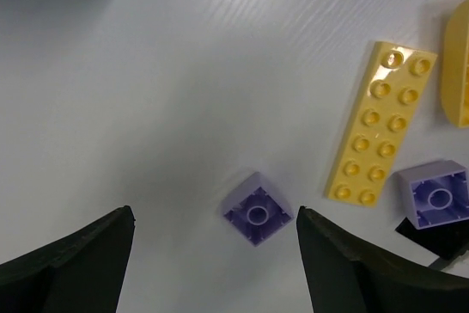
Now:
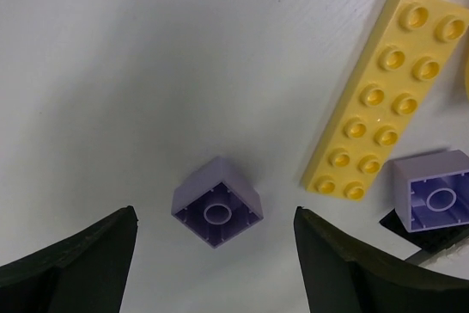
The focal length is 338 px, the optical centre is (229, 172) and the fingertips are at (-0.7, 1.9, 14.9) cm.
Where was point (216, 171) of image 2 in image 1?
[255, 179]
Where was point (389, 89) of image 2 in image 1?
[383, 112]
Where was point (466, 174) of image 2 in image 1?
[456, 175]
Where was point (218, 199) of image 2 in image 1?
[258, 201]
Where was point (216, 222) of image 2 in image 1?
[257, 223]
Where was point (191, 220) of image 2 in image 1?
[237, 220]
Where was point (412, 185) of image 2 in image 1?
[413, 186]
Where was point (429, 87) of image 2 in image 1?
[414, 109]
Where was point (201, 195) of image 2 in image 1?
[244, 198]
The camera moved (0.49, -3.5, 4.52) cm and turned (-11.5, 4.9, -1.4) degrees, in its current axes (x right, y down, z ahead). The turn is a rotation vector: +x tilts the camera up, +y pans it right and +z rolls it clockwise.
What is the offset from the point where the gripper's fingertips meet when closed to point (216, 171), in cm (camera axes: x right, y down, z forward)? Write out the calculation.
Same point in image 1: (255, 179)
Lens distortion: small
Corrected for the turn = (255, 179) rotated by (11.5, -4.9, 1.4) degrees = (227, 111)
Parallax in y = 111 - 171 = -60 px
Pixels from centre = 111 - 172 = -61 px
Depth = (focal length * move down - pixels from centre * move ahead) / parallax = (338 * (-3.5) - (-61) * 4.52) / (-60) = (-1183 - (-275.72)) / (-60) = -907.28 / (-60) = 15.1 cm
Right of the camera = (x - centre x) * depth / focal length = (216 - 229) * 15.1 / 338 = -0.6 cm
Down from the camera = (y - centre y) * depth / focal length = (171 - 172) * 15.1 / 338 = 0.0 cm
Offset = (right, down, depth) - fingertips = (-0.6, 0.0, 15.1) - (-0.7, 1.9, 14.9) = (0.1, -1.9, 0.2) cm
Between the fingers? no
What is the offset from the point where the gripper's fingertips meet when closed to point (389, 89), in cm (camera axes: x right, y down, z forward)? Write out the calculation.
Same point in image 1: (383, 112)
Lens distortion: small
Corrected for the turn = (383, 112) rotated by (11.5, -4.9, 1.4) degrees = (359, 46)
Parallax in y = 46 - 89 = -43 px
Pixels from centre = 46 - 172 = -126 px
Depth = (focal length * move down - pixels from centre * move ahead) / parallax = (338 * (-3.5) - (-126) * 4.52) / (-43) = (-1183 - (-569.52)) / (-43) = -613.48 / (-43) = 14.3 cm
Right of the camera = (x - centre x) * depth / focal length = (389 - 229) * 14.3 / 338 = 6.8 cm
Down from the camera = (y - centre y) * depth / focal length = (89 - 172) * 14.3 / 338 = -3.5 cm
Offset = (right, down, depth) - fingertips = (6.8, -3.5, 14.3) - (-0.7, 1.9, 14.9) = (7.5, -5.4, -0.6) cm
Between the fingers? no
